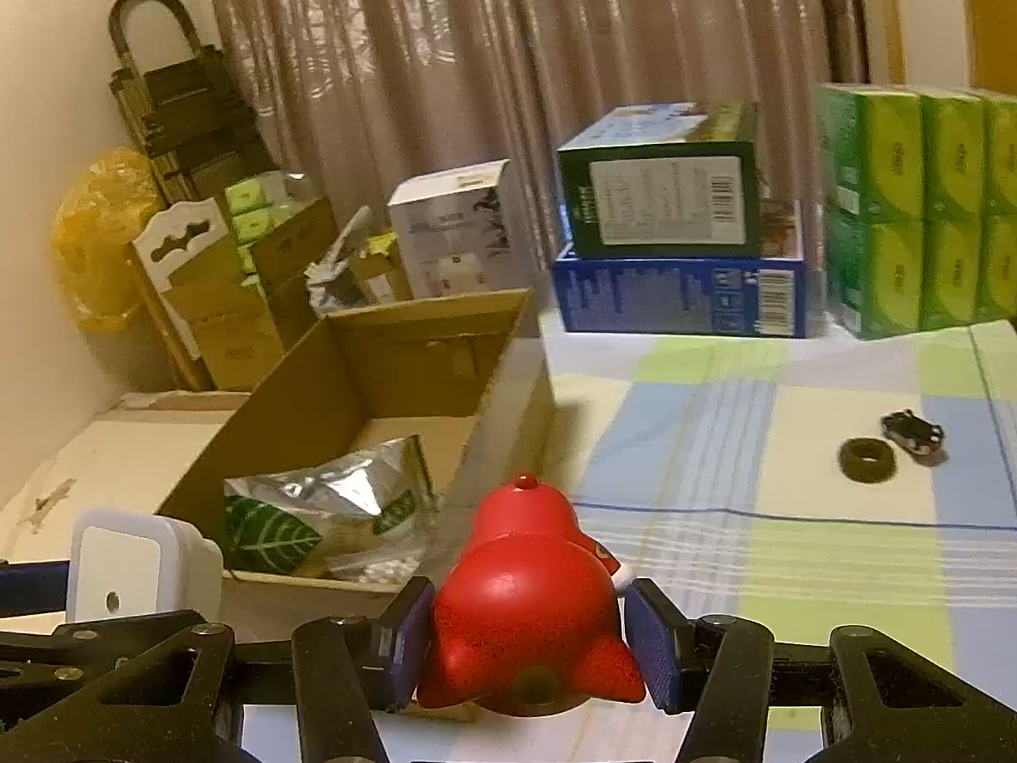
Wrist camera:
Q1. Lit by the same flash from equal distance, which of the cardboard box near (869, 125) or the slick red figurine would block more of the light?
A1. the cardboard box

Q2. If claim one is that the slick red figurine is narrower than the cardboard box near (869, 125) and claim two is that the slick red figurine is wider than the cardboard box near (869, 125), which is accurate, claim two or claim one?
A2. claim one

